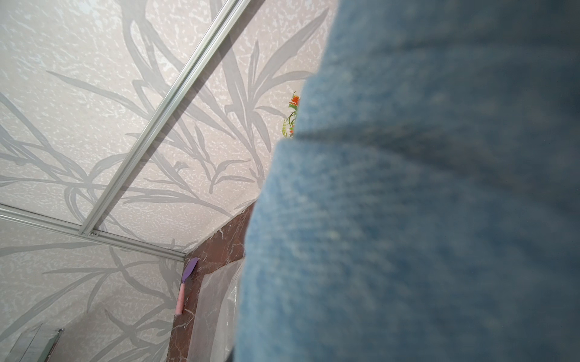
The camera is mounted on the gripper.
[request] Tell me which of the point at (217, 57) and the point at (148, 138) is more distant from the lens.
[reply] The point at (148, 138), it's more distant.
[request] Is the camera more than 0.2 m away from the point at (127, 71)?
[reply] Yes.
[request] The point at (173, 307) — depth, in m?
[reply] About 0.890 m.
[request] Depth of the point at (96, 27) from the viewer, in m?
[reply] I'd estimate 0.388 m.
[request] Could you estimate how far the point at (127, 96) is from the camera, in m?
[reply] 0.482 m, roughly.
[request] Given 0.19 m, is the point at (292, 25) nearer the camera than that?
[reply] No.
